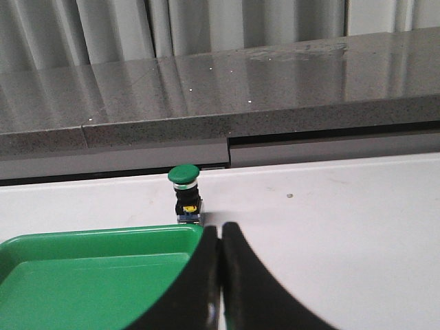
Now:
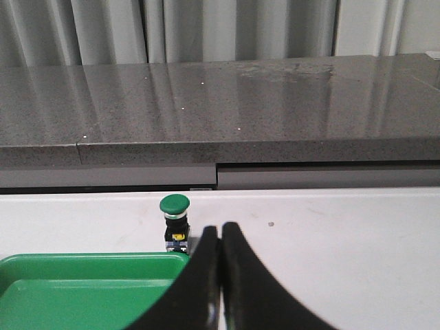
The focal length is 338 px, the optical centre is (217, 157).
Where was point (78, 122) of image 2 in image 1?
[84, 109]
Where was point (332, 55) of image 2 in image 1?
[344, 35]
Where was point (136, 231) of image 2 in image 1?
[146, 210]
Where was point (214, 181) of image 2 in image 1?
[226, 159]
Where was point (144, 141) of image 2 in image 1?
[151, 118]
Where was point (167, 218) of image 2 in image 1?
[177, 190]
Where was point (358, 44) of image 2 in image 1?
[371, 22]
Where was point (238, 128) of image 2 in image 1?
[249, 101]
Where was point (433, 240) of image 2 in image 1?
out of view
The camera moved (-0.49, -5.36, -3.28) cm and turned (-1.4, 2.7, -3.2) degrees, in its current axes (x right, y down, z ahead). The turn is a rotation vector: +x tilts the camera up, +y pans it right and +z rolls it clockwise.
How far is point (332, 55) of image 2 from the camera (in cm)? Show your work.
Same point in image 1: (344, 35)
Lens distortion: small
Corrected for the turn = (344, 35) rotated by (1.4, -2.7, 3.2) degrees = (334, 35)
Parallax in y = 35 - 55 = -20 px
Pixels from centre = 35 - 157 = -122 px
Depth = (focal length * move down - pixels from centre * move ahead) / parallax = (338 * (-5.36) - (-122) * (-3.28)) / (-20) = (-1811.68 - 400.16) / (-20) = -2211.84 / (-20) = 110.6 cm
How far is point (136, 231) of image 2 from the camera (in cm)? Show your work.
Same point in image 1: (146, 210)
Lens distortion: small
Corrected for the turn = (146, 210) rotated by (1.4, -2.7, 3.2) degrees = (127, 198)
Parallax in y = 198 - 231 = -33 px
Pixels from centre = 198 - 157 = 41 px
Depth = (focal length * move down - pixels from centre * move ahead) / parallax = (338 * (-5.36) - 41 * (-3.28)) / (-33) = (-1811.68 - (-134.48)) / (-33) = -1677.2 / (-33) = 50.8 cm
